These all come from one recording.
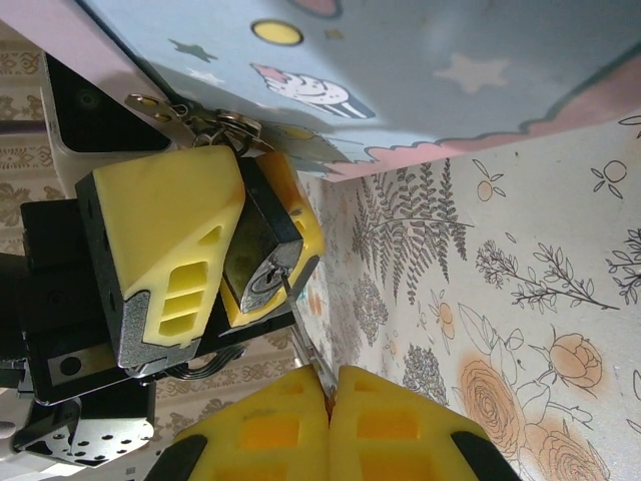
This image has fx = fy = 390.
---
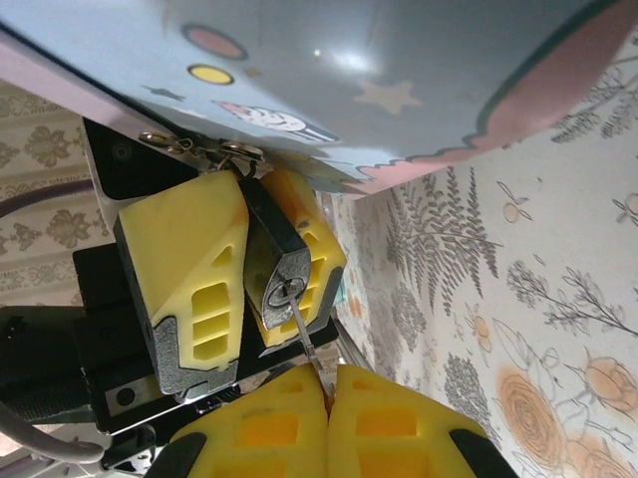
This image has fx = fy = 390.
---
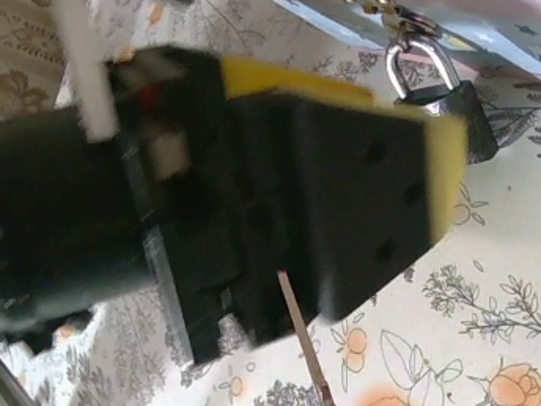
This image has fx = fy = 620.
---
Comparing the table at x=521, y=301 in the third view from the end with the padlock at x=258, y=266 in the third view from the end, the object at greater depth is the table.
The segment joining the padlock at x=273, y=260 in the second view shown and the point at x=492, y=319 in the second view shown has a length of 12.9 cm.
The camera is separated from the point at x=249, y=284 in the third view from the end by 9.9 cm.
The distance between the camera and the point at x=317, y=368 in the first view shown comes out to 8.8 cm.
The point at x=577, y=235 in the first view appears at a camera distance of 11.2 cm.
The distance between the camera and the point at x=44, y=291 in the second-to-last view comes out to 67.0 cm.
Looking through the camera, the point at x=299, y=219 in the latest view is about 15.1 cm away.
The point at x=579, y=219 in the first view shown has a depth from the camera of 11.0 cm.
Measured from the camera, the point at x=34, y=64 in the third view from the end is 59.9 cm away.
